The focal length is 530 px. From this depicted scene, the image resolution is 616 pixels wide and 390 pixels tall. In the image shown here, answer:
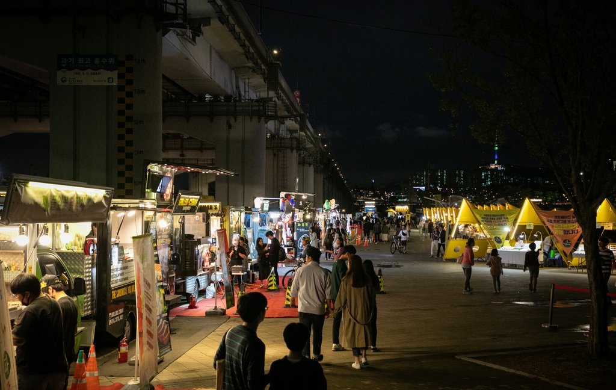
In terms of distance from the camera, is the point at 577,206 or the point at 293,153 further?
the point at 293,153

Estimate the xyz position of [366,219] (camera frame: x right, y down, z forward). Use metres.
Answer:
(4.92, 2.09, 44.66)

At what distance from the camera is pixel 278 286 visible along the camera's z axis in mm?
16938

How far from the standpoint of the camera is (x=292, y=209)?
25719 mm

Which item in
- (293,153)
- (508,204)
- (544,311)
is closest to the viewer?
(544,311)

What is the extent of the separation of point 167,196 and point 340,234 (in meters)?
16.6

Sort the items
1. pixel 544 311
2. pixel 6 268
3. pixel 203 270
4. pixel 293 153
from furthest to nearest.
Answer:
pixel 293 153
pixel 203 270
pixel 544 311
pixel 6 268

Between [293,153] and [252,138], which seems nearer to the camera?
[252,138]

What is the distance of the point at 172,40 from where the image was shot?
1698 cm

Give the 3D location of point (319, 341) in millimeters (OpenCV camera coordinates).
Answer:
(168, 2098, 7629)

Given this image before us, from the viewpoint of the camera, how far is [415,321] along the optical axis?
11.1 m

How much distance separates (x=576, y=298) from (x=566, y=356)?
7.29 m

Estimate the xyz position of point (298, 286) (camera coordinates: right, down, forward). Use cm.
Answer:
(-13, 130, 755)

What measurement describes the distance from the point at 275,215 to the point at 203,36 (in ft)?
28.2

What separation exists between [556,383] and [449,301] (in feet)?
22.8

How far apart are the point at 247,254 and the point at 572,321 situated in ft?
30.9

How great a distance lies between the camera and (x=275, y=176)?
41.4 metres

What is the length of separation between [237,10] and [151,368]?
16601mm

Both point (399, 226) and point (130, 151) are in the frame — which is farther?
point (399, 226)

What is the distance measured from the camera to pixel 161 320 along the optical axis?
24.3 ft

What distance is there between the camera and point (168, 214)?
1320 cm

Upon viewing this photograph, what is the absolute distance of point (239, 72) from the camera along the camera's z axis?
26.8 m

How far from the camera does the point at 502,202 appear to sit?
113ft
